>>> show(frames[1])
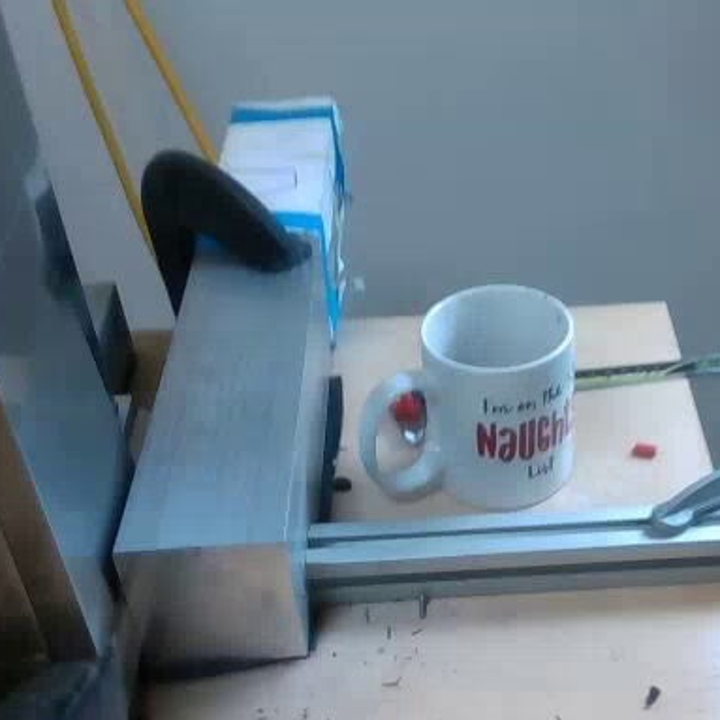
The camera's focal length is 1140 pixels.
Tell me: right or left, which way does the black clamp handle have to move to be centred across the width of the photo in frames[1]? Right.
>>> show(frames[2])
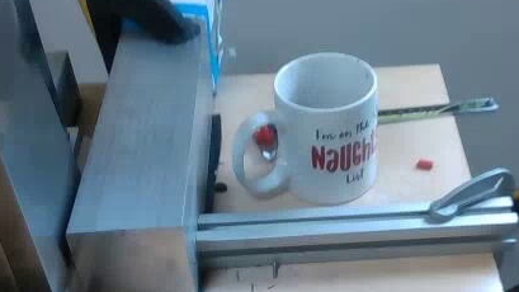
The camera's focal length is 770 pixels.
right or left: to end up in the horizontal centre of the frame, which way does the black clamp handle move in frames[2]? Right.
